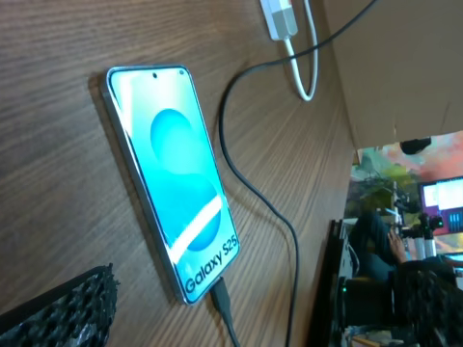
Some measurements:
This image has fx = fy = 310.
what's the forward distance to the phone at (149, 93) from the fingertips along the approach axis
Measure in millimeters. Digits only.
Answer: 112
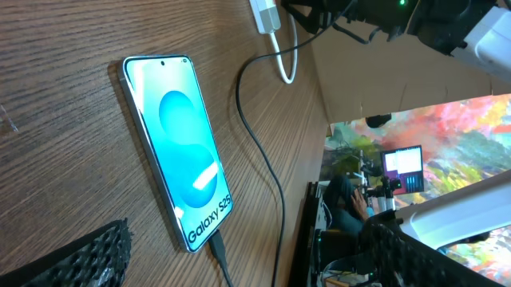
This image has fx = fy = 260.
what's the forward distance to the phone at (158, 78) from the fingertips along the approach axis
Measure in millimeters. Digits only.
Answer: 112
